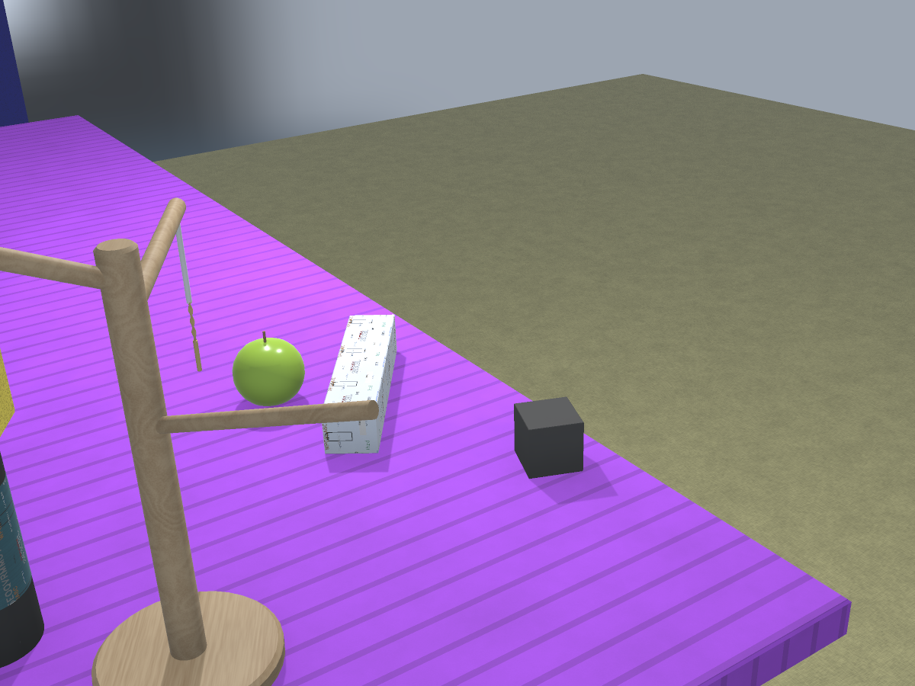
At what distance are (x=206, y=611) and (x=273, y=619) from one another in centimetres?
4.5

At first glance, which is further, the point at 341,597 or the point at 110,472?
the point at 110,472

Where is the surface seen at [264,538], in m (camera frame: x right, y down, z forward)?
(-0.138, 0.140, 0.753)

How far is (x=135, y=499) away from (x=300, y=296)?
1.333ft

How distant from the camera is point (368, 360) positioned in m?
0.921

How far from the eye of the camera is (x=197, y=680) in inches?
23.82

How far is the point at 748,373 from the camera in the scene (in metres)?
2.944

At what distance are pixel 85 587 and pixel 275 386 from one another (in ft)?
0.824

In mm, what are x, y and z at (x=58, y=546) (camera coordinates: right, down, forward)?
(-286, 146, 752)

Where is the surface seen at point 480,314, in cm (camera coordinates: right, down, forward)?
(7.5, -9.2, 337.8)

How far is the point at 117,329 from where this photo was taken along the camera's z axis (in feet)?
1.736

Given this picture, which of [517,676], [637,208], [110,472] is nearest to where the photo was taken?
[517,676]

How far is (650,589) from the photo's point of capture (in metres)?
0.687

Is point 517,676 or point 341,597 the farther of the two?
point 341,597

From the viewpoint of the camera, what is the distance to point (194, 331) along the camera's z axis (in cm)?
72.0

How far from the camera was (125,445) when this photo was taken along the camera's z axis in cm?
87.9

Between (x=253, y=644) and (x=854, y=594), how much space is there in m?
1.730

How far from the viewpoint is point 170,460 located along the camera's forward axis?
57.0 cm

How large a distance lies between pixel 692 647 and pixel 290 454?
36.8cm

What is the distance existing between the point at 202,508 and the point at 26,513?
0.134m

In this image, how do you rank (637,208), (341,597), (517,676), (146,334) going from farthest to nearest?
(637,208), (341,597), (517,676), (146,334)

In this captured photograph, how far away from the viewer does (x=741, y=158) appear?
194.20 inches

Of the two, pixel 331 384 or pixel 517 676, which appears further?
pixel 331 384
